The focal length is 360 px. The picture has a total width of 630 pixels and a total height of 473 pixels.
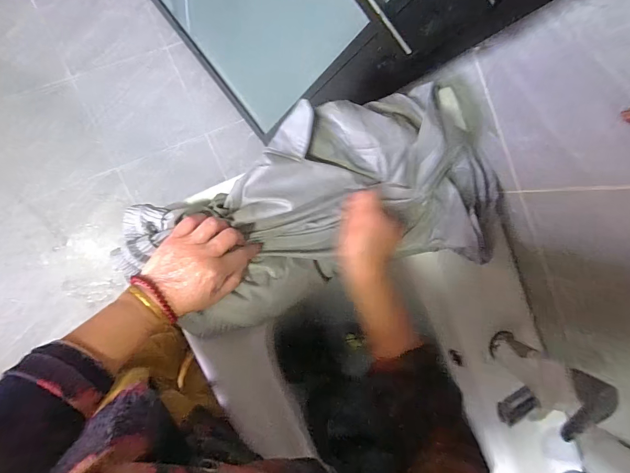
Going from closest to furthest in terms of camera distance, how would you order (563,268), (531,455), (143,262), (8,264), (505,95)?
(143,262)
(505,95)
(563,268)
(531,455)
(8,264)

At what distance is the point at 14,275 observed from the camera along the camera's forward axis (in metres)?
1.102

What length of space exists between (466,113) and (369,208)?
8.47 inches

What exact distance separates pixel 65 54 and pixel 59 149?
300 millimetres

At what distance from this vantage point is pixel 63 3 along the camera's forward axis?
1078mm

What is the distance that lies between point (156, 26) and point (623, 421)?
1.458 metres

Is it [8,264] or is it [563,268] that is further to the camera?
[8,264]

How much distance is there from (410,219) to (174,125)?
3.067ft

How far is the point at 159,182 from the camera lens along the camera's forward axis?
3.833ft

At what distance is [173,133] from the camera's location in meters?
1.146

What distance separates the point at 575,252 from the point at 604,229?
2.30 inches

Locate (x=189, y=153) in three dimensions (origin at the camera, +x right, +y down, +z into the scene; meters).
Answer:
(-0.419, -0.278, 1.165)

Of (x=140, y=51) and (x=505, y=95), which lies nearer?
(x=505, y=95)

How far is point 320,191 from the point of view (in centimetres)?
43.2

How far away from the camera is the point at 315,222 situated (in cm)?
45.0

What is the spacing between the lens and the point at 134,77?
110.7 cm

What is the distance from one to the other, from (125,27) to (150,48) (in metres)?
0.104

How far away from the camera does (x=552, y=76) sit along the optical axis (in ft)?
1.256

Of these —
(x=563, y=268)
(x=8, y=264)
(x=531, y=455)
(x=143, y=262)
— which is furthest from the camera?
(x=8, y=264)

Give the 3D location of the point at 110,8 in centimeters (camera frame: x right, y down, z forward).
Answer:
(-66.5, -74.2, 109.9)

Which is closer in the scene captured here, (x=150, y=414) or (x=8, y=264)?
(x=150, y=414)

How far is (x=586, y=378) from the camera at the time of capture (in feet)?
1.505

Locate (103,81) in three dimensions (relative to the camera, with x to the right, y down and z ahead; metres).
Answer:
(-0.670, -0.493, 1.088)
